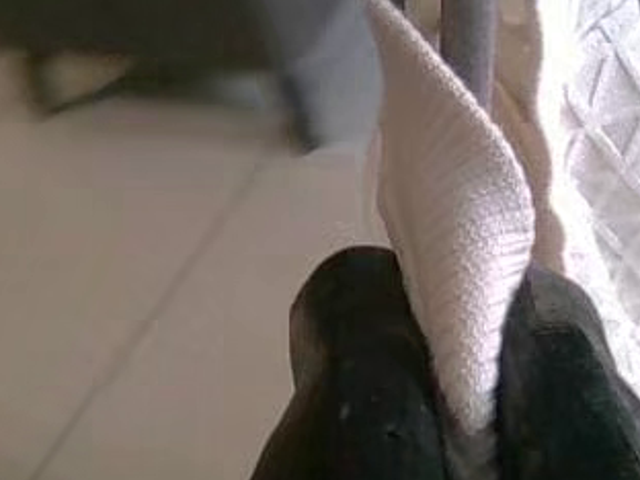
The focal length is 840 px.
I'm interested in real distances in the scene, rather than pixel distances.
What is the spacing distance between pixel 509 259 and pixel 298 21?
0.903m

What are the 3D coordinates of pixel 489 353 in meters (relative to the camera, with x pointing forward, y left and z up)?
(0.067, -0.014, -0.009)

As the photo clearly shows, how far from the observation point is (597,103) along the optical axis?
0.392 ft

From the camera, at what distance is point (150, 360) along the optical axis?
93.8 centimetres

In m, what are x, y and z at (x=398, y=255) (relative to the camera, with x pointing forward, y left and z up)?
(0.075, -0.007, -0.001)

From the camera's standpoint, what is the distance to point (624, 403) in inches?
2.46

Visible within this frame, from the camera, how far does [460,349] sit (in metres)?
0.067

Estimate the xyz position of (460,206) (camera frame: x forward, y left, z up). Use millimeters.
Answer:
(69, -12, 3)

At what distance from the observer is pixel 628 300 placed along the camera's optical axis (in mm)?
135

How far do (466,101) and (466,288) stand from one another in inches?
0.62

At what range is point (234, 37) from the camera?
37.95 inches

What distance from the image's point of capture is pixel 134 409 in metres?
0.905

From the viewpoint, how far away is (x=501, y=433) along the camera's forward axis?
0.214ft

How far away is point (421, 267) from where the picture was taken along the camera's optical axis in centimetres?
7.1
